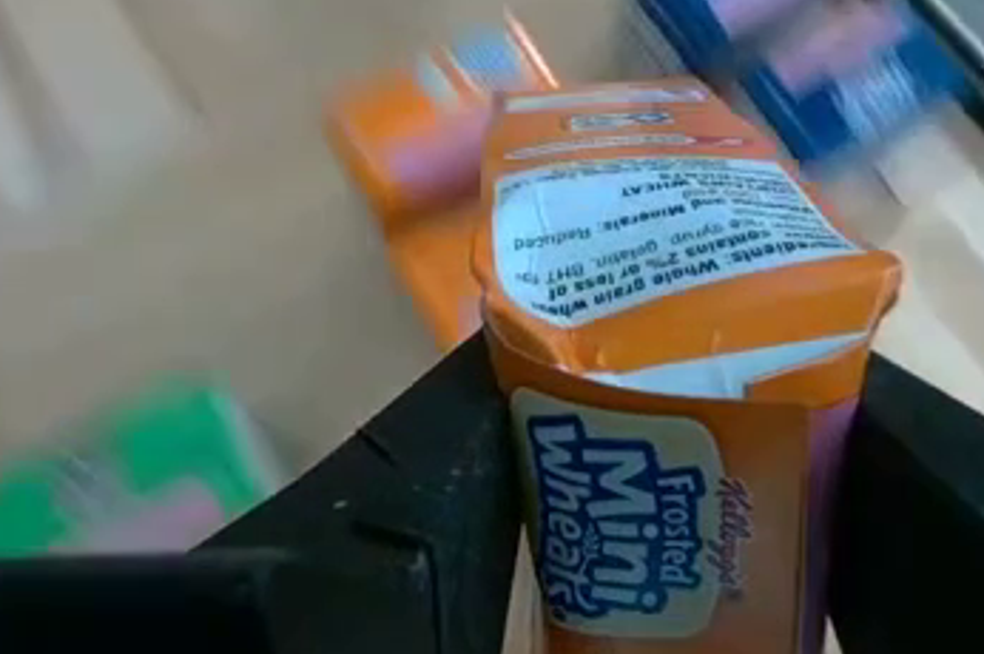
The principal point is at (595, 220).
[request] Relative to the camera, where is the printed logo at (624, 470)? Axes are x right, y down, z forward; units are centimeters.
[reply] 0.3, 2.2, 7.9
